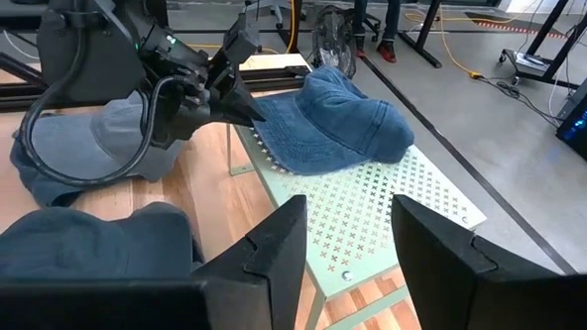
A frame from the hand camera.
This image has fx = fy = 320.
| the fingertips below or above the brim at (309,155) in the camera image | below |
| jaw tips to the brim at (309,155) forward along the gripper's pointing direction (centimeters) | 28.1 |
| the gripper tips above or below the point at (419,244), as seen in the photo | above |
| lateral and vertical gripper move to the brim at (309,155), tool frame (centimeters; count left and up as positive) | (+2.8, -8.9) |
